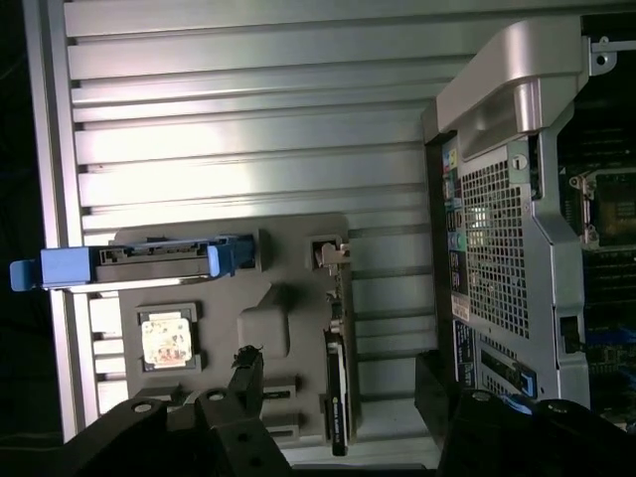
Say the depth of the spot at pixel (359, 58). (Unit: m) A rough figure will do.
Roughly 0.37 meters.
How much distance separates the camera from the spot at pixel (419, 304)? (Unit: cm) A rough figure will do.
Roughly 37 centimeters.
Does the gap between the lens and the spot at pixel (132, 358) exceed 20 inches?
No.
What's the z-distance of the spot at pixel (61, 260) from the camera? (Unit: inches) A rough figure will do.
Roughly 8 inches.
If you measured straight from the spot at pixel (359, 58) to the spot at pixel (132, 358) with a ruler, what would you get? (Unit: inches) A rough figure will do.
Roughly 14 inches.
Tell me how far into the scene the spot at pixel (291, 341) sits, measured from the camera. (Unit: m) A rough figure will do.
Roughly 0.37 meters.
